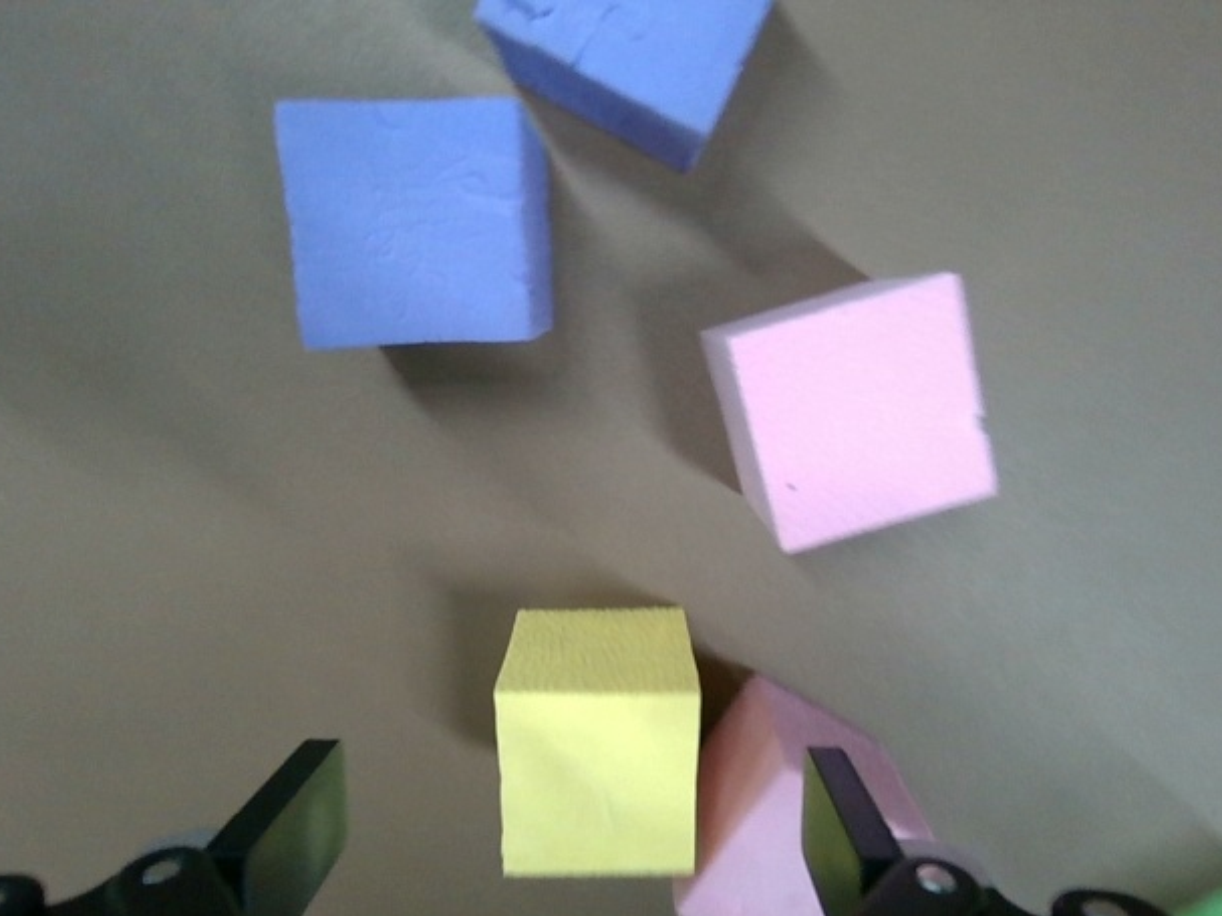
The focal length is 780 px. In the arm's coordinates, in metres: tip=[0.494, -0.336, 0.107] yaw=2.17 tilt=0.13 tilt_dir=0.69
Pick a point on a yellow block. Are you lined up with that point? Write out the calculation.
Yellow block: pixel (598, 739)
Where the gripper would land: (591, 593)
Gap right in the image ≈ 0.004 m
Gap up in the image ≈ -0.023 m
Image right, in the arm's axes = (cos(yaw), sin(yaw)) = (cos(2.17), sin(2.17)) = (-0.564, 0.826)
Image up, in the arm's axes = (-sin(yaw), cos(yaw)) = (-0.826, -0.564)
Move = gap right · image right + gap up · image up = 0.004 · (-0.564, 0.826) + (-0.023) · (-0.826, -0.564) = (0.017, 0.016) m
Goal = tip + move = (0.494, -0.336) + (0.017, 0.016) = (0.511, -0.320) m
Length of the move = √(0.017² + 0.016²) = 0.023 m
Lined up (within 0.02 m)? 0.023 ≥ 0.02, so no
